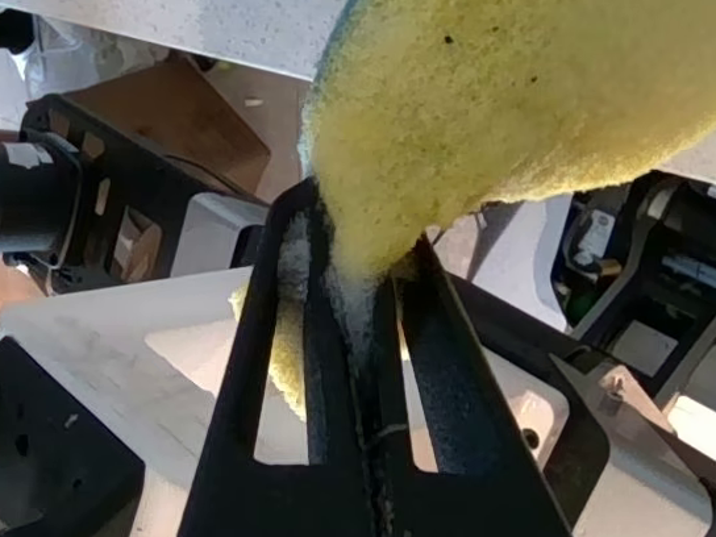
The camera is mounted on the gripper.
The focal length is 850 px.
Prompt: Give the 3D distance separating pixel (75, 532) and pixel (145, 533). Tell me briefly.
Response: Measured in 3D, the distance from pixel (75, 532) to pixel (145, 533) is 2.5cm.

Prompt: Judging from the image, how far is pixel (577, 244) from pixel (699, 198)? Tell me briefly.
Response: Straight-line distance, pixel (577, 244) to pixel (699, 198): 16.5cm.

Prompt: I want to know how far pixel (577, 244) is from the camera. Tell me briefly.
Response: Measured from the camera, pixel (577, 244) is 115.2cm away.

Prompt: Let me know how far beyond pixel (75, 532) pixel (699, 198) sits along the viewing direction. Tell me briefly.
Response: Taking pixel (75, 532) as the reference, pixel (699, 198) is farther away by 77.2cm.

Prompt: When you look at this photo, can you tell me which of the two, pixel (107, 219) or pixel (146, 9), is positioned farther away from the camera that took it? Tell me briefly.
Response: For pixel (107, 219) versus pixel (146, 9), the deeper object is pixel (107, 219).

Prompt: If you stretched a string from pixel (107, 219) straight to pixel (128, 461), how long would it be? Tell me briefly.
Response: The distance separating pixel (107, 219) and pixel (128, 461) is roughly 39.3cm.

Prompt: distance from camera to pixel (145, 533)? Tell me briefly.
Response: From the lens, pixel (145, 533) is about 28.7cm away.

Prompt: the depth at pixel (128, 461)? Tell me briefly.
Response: The z-distance from the camera to pixel (128, 461) is 28.3cm.

